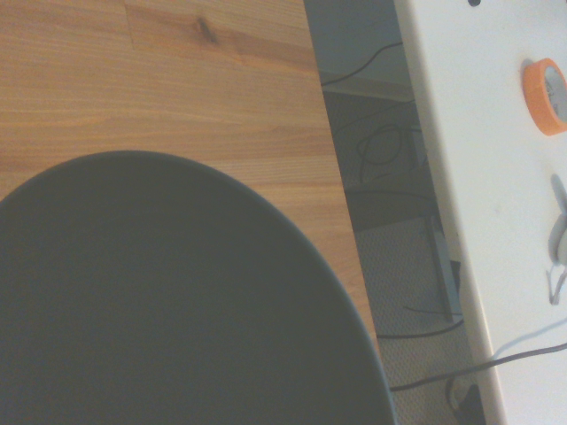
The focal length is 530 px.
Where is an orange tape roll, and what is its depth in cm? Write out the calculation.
Pixel: (545, 92)
Opposite edges: (544, 58), (544, 134)
Span in the image = 134 - 58 = 76 px
Physical span ~ 10.4 cm
Depth = focal length * physical span / span in the image = 530 * 10.4 / 76 = 72.5 cm
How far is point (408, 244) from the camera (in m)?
1.858
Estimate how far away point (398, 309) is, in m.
1.737
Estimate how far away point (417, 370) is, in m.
1.734
